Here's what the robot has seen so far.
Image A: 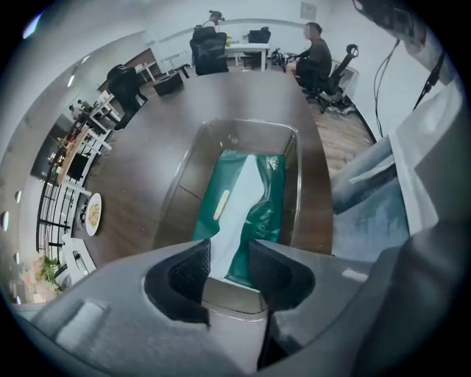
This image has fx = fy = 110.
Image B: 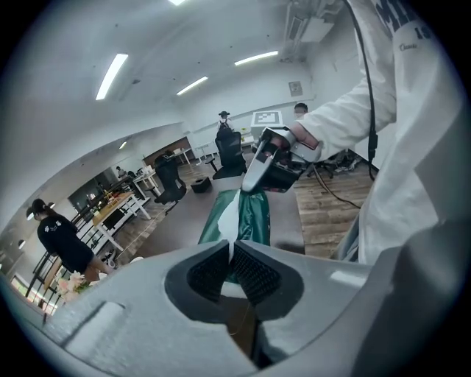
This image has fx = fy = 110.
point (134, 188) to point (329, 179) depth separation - 150 centimeters.
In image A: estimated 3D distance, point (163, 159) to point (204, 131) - 14 centimeters.
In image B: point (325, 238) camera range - 88 centimeters.
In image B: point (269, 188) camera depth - 23 centimeters.
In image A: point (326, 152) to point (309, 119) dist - 123 centimeters.
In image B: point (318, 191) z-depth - 142 centimeters.
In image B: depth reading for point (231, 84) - 327 centimeters.
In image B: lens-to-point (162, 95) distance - 318 centimeters.
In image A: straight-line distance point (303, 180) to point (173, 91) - 70 centimeters.
